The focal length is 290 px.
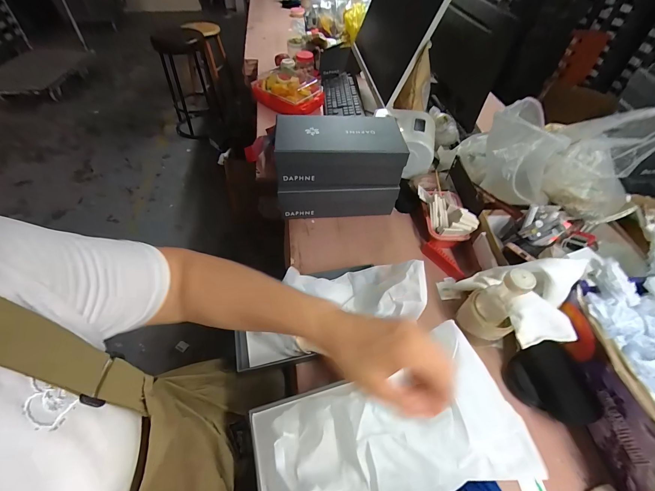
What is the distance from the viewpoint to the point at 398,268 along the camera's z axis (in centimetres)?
59.3

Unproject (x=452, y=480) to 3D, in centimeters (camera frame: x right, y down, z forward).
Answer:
(14.1, 26.7, 33.3)

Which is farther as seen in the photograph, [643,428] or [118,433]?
[643,428]

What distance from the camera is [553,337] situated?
480mm

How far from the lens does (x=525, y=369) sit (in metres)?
0.497

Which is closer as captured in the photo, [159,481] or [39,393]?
[39,393]

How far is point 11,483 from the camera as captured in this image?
16.3 cm

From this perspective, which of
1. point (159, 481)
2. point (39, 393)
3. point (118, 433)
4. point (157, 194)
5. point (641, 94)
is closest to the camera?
point (39, 393)

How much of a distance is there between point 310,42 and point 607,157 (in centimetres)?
114.3

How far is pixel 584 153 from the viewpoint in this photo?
2.028ft

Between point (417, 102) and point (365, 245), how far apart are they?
1.783ft

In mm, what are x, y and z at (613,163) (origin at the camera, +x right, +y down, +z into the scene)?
(591, -170, 607)

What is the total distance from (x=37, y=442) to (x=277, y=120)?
629mm

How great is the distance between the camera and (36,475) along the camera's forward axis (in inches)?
6.86

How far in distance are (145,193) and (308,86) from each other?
1.277m

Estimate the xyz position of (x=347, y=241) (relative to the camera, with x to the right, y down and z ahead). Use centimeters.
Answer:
(5.0, -1.1, 72.2)

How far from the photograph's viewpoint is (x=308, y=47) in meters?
1.255

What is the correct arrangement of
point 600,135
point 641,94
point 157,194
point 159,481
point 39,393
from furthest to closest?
1. point 157,194
2. point 641,94
3. point 600,135
4. point 159,481
5. point 39,393

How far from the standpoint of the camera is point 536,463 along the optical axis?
371 millimetres

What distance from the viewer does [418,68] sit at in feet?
2.699

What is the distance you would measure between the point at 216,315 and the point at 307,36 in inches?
53.30

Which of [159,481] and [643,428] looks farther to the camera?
[643,428]

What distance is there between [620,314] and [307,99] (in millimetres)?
988
